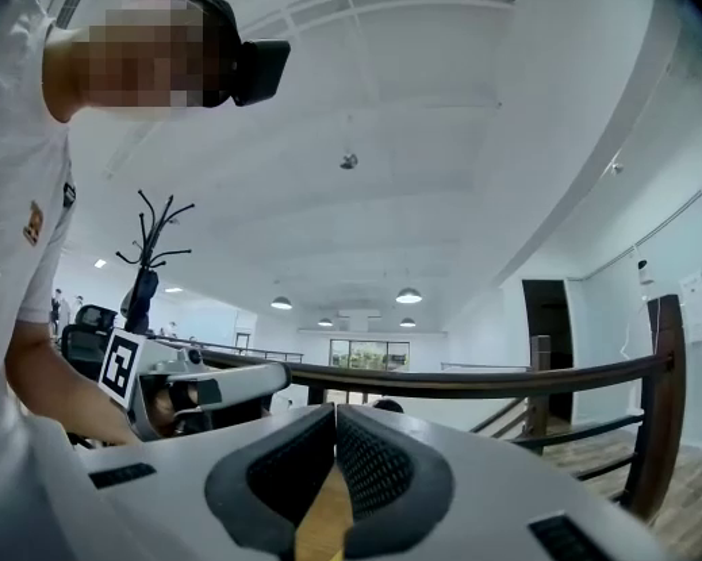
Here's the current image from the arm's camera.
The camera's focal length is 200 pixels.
- point (202,246) distance from lens: 16 feet
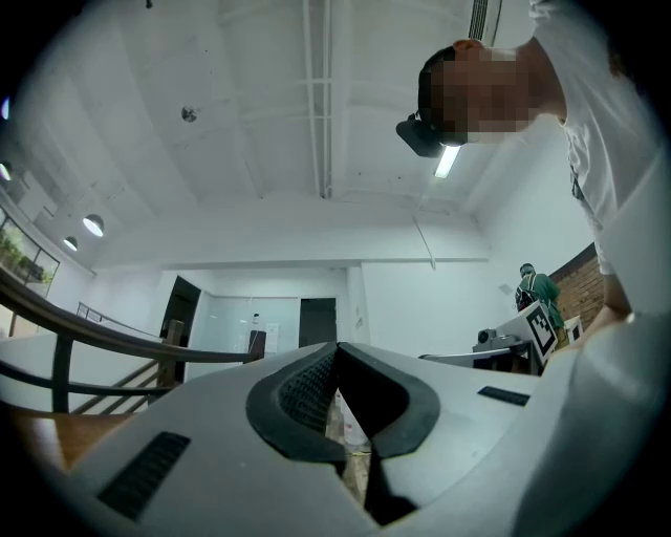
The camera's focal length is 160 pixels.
- point (231,351) distance from lens: 11 feet
